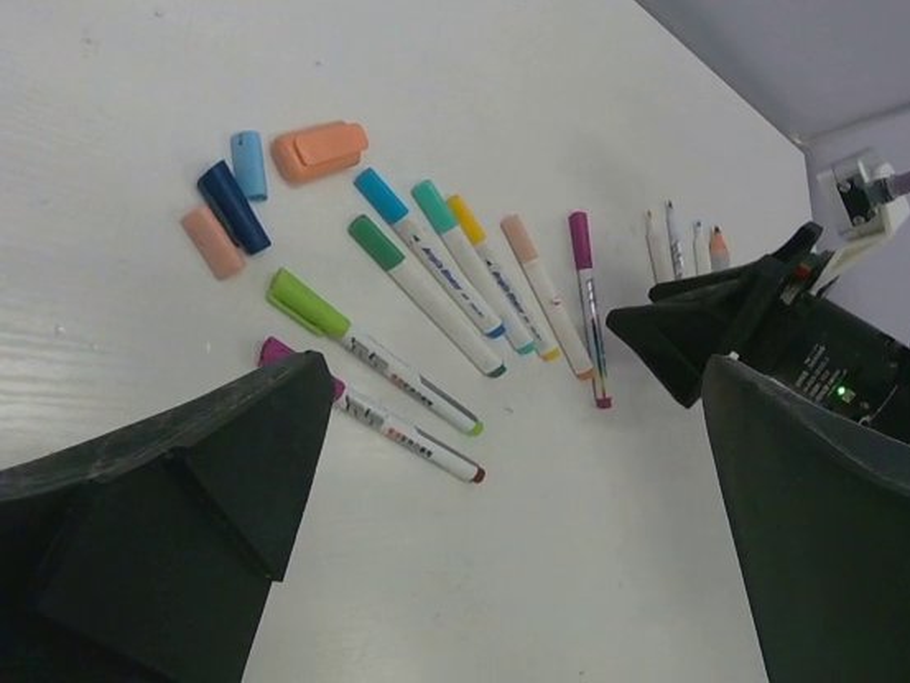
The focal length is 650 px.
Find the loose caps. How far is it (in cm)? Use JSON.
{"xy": [318, 150], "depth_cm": 30.3}
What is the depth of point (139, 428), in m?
0.096
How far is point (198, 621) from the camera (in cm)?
9.5
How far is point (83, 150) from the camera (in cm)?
24.5
